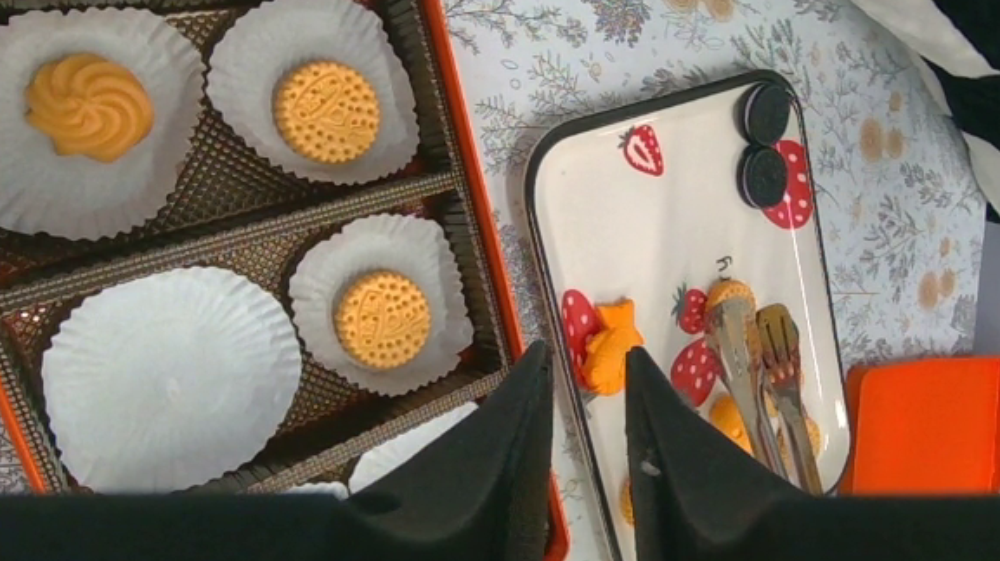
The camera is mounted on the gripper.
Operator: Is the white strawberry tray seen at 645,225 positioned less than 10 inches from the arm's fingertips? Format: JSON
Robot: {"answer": false}
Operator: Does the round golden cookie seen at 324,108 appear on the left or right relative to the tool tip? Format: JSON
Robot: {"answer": "left"}
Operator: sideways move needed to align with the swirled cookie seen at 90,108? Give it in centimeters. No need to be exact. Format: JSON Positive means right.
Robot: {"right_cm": -20}
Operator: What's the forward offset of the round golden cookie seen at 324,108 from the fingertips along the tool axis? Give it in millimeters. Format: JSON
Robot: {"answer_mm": 195}
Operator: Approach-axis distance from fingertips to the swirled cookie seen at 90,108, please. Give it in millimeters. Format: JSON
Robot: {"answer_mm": 147}
